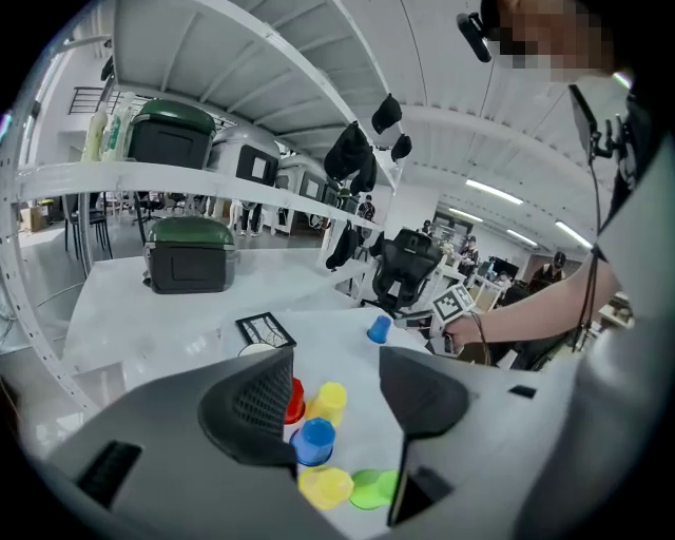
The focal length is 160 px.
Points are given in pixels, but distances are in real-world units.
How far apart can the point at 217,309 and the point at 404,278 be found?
4.810ft

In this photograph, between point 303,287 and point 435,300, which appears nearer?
point 435,300

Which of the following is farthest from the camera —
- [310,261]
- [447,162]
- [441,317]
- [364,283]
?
[447,162]

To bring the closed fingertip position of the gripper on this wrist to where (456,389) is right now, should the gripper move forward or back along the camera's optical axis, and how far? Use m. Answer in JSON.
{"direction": "back", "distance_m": 0.068}

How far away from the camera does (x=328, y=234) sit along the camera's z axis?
6.230ft

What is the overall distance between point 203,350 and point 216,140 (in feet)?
2.42

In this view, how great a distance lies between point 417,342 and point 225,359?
614mm

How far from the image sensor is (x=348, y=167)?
1.912 feet

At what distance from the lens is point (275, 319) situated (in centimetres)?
46.0

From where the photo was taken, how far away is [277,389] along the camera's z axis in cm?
7.2

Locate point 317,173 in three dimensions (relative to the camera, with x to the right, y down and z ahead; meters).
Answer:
(-0.104, -0.542, 0.811)

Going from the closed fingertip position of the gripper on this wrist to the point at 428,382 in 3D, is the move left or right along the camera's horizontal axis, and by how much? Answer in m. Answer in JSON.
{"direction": "right", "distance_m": 0.032}

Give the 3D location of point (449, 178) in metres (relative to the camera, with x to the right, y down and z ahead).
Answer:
(2.895, -2.333, 3.233)

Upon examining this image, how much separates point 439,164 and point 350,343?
14.040 ft

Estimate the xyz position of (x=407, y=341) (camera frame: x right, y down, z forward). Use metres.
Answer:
(0.263, 0.265, 0.532)

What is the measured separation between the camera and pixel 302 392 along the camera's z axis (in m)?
0.22

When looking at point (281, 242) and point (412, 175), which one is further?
point (412, 175)

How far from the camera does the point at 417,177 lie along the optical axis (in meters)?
3.98

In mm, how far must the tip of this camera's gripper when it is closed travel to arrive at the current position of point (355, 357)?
367

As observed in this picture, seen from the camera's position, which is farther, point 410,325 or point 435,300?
point 410,325

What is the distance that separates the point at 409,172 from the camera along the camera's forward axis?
3.83 m

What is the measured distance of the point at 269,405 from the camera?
0.208 feet

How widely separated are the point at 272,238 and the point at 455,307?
3573 mm

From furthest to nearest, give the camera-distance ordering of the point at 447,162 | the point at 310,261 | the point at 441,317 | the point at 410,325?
the point at 447,162 → the point at 310,261 → the point at 410,325 → the point at 441,317

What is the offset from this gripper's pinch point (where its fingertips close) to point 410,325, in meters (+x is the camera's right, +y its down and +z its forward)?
(0.184, 0.091, 0.267)

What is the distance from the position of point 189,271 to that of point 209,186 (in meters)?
0.31

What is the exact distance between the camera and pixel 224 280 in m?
0.49
